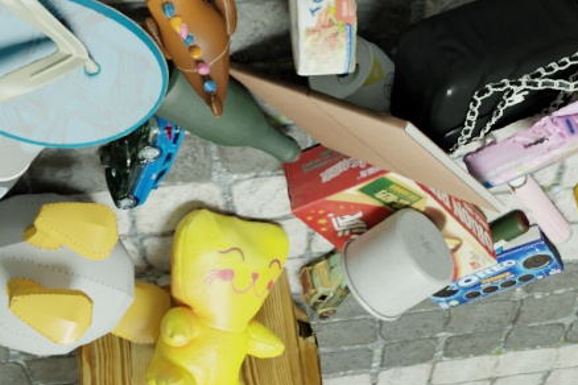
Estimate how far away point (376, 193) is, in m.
1.132
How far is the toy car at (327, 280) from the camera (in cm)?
127.6
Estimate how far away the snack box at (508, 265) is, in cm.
133.5
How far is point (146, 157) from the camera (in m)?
0.985
